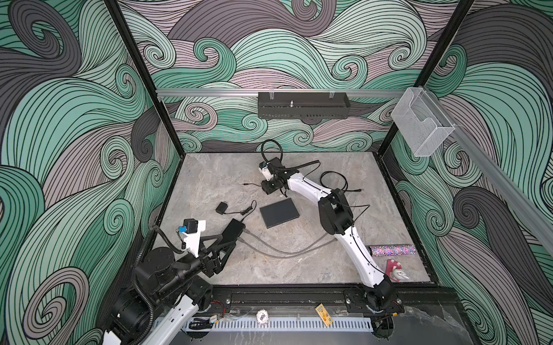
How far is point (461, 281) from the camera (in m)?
0.753
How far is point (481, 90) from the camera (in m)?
0.689
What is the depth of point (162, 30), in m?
0.805
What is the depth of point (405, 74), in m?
0.944
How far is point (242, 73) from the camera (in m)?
0.934
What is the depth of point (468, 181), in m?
0.733
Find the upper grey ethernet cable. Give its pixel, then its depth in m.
(247, 232), 0.922 m
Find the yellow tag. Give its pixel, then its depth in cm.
(324, 315), 71.1 cm
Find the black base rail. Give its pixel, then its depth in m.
(292, 299), 0.764 m
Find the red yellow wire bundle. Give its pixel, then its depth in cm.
(214, 301), 73.8 cm
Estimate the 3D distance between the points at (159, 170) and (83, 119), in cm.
45.8
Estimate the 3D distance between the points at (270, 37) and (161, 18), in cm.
41.0
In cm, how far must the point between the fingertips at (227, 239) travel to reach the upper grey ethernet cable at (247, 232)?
31.8
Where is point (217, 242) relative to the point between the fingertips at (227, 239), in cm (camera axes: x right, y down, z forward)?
-3.5, 1.2, 1.2
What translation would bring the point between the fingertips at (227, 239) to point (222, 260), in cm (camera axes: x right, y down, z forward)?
-0.3, 3.7, -5.9
